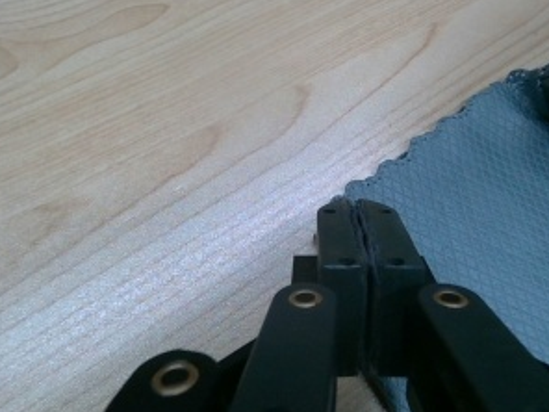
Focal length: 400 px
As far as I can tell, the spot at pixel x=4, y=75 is 5.3 inches from the camera.
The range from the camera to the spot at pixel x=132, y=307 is 4.1 inches.
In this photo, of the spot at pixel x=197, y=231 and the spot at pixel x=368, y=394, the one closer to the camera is the spot at pixel x=368, y=394.
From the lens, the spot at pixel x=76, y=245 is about 4.4 inches away.
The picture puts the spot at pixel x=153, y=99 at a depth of 5.2 inches.
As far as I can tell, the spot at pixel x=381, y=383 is 3.5 inches from the camera.
